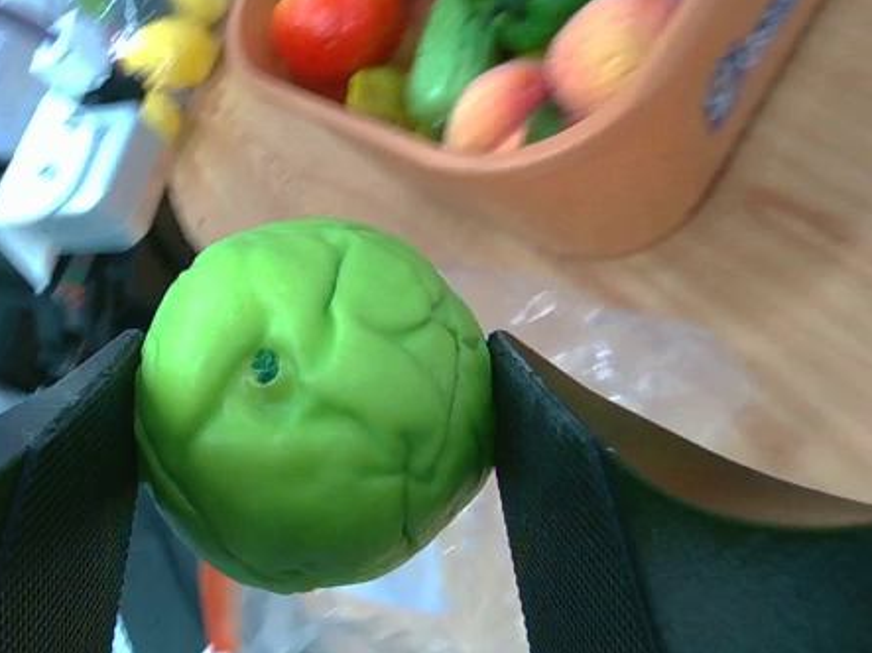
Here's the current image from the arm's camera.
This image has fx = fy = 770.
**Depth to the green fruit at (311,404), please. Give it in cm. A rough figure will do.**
11 cm

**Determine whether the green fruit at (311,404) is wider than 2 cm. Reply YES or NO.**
YES

